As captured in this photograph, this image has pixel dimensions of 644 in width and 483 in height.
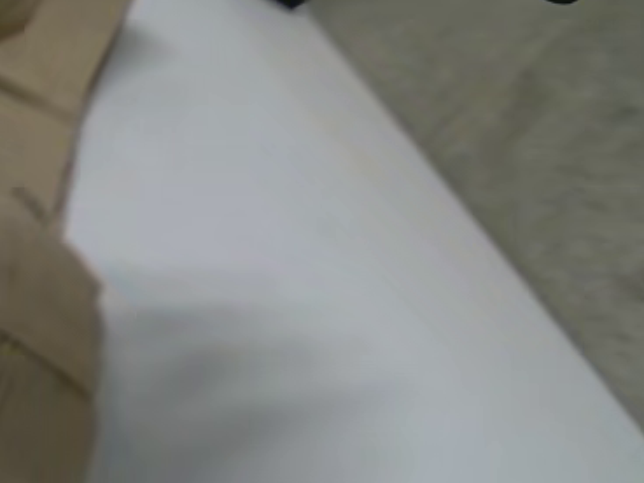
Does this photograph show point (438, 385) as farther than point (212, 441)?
Yes

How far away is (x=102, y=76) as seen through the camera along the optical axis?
1.180ft

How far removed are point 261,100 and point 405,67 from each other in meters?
0.252

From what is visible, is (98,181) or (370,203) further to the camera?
(370,203)

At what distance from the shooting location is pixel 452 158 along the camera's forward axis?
26.06 inches

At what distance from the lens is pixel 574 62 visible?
0.598 meters

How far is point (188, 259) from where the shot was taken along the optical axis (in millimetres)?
304

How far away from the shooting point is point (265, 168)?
0.416m

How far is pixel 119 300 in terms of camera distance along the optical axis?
25.7 cm

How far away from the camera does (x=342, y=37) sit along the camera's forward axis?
0.741m

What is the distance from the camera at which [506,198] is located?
0.630m

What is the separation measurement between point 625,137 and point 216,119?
1.126ft

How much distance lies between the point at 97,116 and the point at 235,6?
31.4 centimetres

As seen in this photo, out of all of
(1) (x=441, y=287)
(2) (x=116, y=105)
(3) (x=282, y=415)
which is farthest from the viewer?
(1) (x=441, y=287)

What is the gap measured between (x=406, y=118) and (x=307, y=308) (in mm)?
392

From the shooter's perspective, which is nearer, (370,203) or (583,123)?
(370,203)

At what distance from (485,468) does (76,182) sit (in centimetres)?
24.2

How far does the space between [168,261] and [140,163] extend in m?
0.062

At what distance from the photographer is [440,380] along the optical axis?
1.270 ft

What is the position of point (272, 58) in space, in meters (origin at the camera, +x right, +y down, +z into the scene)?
(-0.042, -0.152, 0.567)

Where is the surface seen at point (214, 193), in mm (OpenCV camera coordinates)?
(-57, -25, 357)

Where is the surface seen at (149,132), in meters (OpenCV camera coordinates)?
(-0.090, -0.057, 0.353)

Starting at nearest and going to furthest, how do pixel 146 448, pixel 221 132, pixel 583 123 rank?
pixel 146 448, pixel 221 132, pixel 583 123
